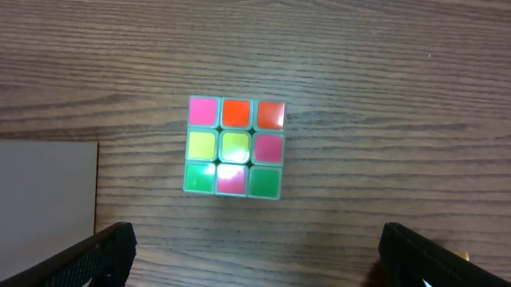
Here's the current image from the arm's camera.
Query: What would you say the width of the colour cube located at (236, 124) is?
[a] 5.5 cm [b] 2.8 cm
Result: a
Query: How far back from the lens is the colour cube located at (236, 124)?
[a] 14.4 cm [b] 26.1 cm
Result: a
